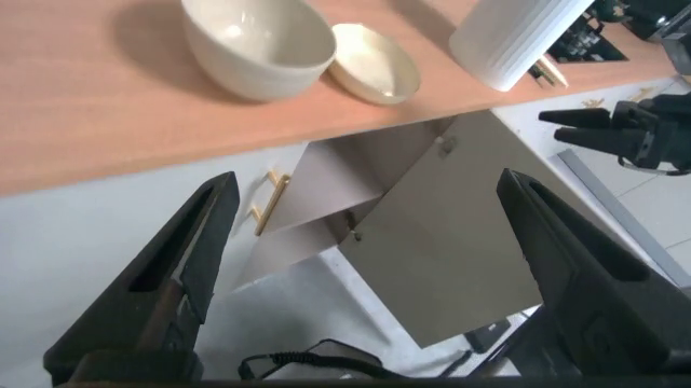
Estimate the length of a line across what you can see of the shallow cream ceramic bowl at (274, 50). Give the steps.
Actual size ≈ 13.6 cm
Opposite edges: (192, 50), (335, 50)
Size in the image = 335 − 192 = 143 px
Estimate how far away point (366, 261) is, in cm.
106.0
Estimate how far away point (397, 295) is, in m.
1.018
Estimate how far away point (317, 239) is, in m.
1.076
